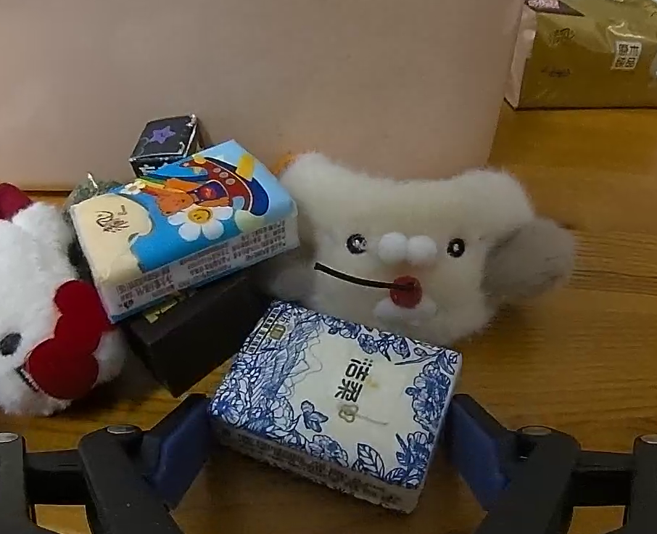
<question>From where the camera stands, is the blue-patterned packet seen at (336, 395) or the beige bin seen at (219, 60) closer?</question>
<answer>The blue-patterned packet.</answer>
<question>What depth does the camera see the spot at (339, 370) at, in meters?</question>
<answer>0.137m.</answer>
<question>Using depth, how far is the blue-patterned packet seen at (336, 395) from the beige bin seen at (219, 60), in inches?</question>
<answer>5.0in.</answer>
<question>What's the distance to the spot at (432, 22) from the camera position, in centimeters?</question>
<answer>17.2cm.</answer>
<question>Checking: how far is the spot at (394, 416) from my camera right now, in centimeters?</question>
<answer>12.8cm.</answer>
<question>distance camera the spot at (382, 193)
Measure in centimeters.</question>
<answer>17.3cm.</answer>
